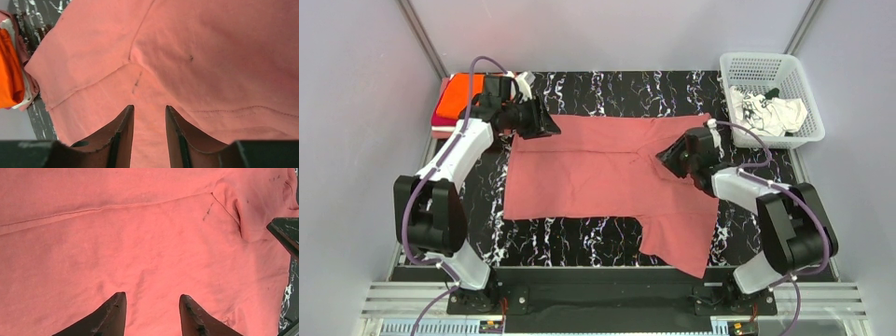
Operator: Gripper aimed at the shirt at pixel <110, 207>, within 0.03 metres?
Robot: no
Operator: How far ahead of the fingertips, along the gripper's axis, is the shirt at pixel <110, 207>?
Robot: 0.155 metres
